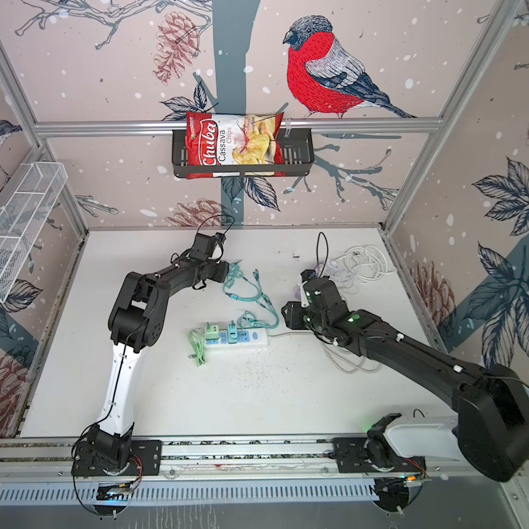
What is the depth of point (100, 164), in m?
1.088
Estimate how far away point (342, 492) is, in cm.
70.2
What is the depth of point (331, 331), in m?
0.635
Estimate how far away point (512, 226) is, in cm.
73.6
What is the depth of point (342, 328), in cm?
62.4
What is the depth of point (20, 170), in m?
0.894
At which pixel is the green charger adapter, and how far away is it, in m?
(212, 331), 0.881 m
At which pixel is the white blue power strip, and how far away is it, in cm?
(244, 337), 91.7 cm
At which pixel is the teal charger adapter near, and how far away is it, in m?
(232, 329), 0.881 m
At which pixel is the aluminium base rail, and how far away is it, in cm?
(209, 472), 72.8 cm
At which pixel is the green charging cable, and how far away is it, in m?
(198, 343), 0.906 m
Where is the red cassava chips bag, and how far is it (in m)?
(219, 146), 0.909 m
